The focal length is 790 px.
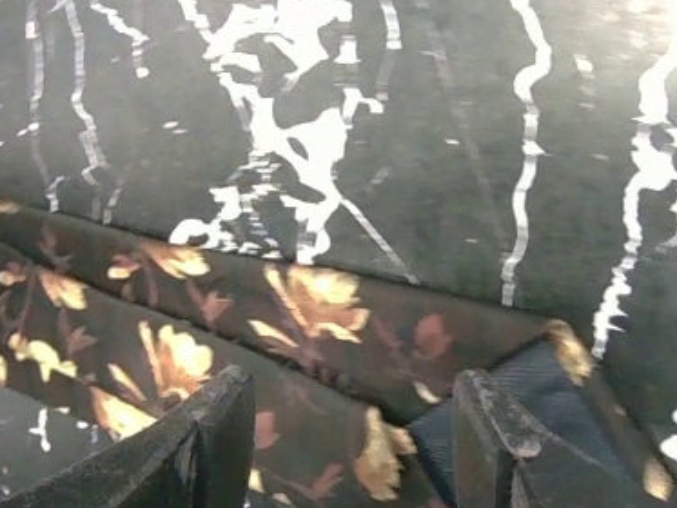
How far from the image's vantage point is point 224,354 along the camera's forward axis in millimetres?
227

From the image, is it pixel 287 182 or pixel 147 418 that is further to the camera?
pixel 147 418

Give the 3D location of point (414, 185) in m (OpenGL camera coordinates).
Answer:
(0.020, 0.018, -0.207)

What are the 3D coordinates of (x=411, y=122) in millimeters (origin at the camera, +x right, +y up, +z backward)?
(19, 34, -204)

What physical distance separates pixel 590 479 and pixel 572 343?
0.330ft

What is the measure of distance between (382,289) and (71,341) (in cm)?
10.9

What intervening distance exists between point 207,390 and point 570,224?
10.2 cm

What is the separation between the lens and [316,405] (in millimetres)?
211

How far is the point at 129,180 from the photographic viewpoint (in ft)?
0.813

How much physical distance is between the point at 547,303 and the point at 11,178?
0.594 feet

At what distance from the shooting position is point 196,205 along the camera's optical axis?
0.783 ft

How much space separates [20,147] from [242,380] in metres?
0.162

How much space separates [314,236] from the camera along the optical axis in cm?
22.2

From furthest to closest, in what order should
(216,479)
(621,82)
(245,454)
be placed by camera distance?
(621,82), (245,454), (216,479)

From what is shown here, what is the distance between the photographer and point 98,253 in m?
0.250

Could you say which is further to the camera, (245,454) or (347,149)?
(347,149)

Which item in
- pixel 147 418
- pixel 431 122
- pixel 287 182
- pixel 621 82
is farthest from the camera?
pixel 147 418

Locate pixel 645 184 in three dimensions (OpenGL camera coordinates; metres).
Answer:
(0.072, 0.016, -0.181)

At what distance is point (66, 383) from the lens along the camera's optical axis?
25.9 cm

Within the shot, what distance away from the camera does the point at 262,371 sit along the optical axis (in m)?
0.221

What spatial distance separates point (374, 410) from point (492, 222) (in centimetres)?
5.7

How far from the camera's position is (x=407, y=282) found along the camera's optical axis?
21.2 cm
